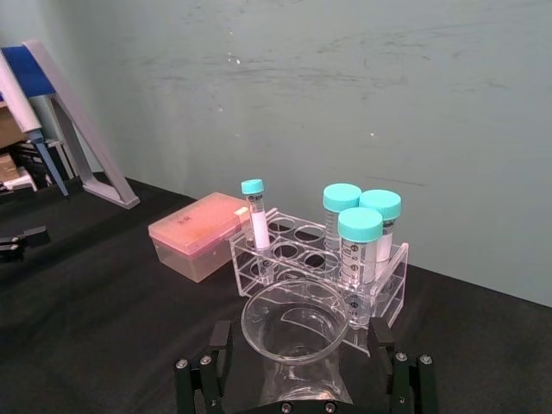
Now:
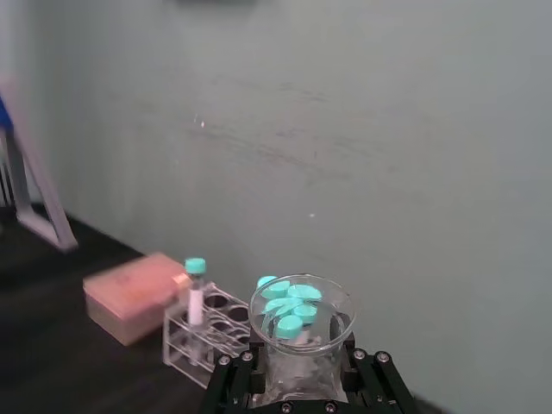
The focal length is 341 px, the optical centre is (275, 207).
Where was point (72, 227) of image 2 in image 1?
[131, 186]
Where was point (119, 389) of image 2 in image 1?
[199, 321]
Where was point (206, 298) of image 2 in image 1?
[270, 223]
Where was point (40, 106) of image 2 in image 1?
[85, 87]
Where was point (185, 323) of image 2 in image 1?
[252, 248]
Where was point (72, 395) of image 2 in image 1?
[156, 330]
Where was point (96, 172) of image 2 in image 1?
[147, 140]
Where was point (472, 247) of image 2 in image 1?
out of view
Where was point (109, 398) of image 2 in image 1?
[191, 329]
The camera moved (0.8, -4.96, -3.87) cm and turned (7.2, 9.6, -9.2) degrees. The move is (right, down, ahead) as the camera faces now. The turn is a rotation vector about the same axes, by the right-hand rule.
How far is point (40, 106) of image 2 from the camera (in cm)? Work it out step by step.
In image 1: (85, 87)
Lens distortion: small
With the camera's turn undone = (85, 87) rotated by (-7.2, -9.6, 9.2) degrees = (33, 88)
Parallax in y = 88 − 106 = -18 px
Pixels from centre = 88 − 207 = -119 px
Depth = (focal length × move down − pixels from centre × move ahead) ÷ parallax = (341 × (-4.96) − (-119) × (-3.87)) ÷ (-18) = (-1691.36 − 460.53) ÷ (-18) = -2151.89 ÷ (-18) = 119.5 cm
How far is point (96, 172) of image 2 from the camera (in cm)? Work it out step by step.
In image 1: (147, 140)
Lens distortion: small
With the camera's turn undone = (147, 140) rotated by (-7.2, -9.6, 9.2) degrees = (91, 155)
Parallax in y = 155 − 172 = -17 px
Pixels from centre = 155 − 207 = -52 px
Depth = (focal length × move down − pixels from centre × move ahead) ÷ parallax = (341 × (-4.96) − (-52) × (-3.87)) ÷ (-17) = (-1691.36 − 201.24) ÷ (-17) = -1892.6 ÷ (-17) = 111.3 cm
